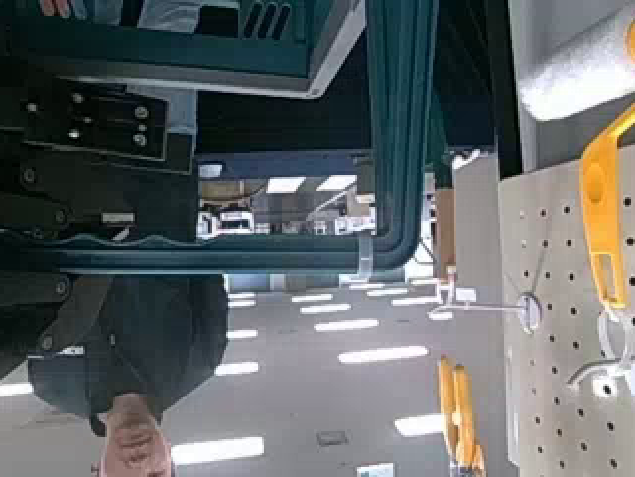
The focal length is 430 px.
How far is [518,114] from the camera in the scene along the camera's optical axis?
47.1 cm

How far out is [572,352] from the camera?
0.37 meters

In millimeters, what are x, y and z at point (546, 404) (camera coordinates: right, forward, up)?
(215, 405, -156)

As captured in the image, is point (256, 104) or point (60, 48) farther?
point (256, 104)

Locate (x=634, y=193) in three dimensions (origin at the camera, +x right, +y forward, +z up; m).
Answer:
(0.223, 0.307, 0.032)

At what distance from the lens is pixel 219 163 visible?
5.110 feet

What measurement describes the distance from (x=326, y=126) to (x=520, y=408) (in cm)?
124.9

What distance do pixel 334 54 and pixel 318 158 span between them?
4.600 ft

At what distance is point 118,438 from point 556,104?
0.99m

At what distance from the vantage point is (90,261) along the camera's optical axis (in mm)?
113

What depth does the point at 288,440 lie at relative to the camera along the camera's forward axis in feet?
11.06

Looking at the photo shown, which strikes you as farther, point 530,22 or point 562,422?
point 530,22

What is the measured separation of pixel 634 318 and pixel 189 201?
1006 mm

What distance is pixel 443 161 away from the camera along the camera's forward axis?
41.2cm

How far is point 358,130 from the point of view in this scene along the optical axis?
5.128 ft

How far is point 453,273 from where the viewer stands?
1.296 ft

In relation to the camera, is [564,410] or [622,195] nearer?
[622,195]

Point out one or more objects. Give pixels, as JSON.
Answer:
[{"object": "handle", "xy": [407, 140]}]
